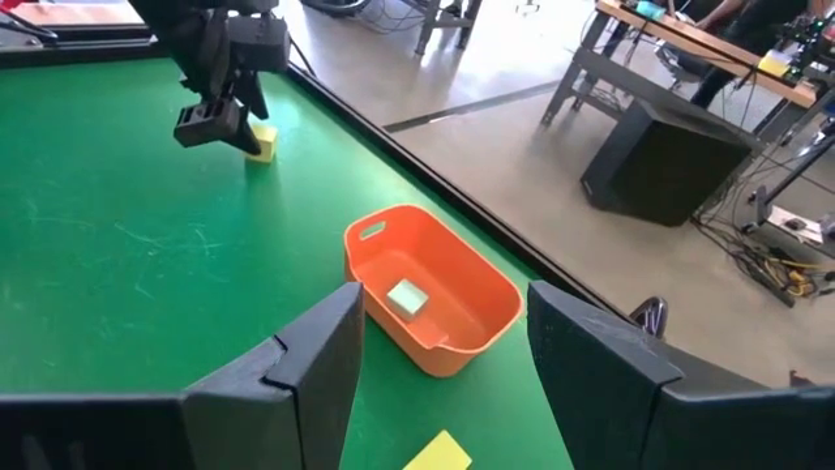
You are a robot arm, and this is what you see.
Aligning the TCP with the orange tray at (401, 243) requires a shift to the left.
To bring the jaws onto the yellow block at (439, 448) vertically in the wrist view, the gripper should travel 8 inches down.
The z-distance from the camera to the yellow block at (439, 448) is 12 inches.
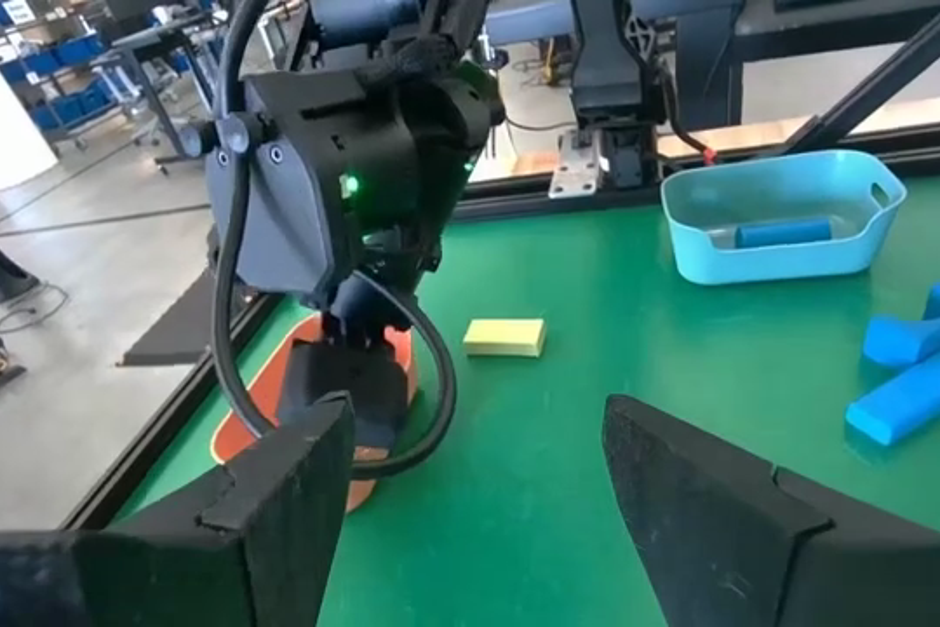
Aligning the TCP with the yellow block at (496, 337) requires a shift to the right.
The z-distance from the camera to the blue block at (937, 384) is 12 inches.
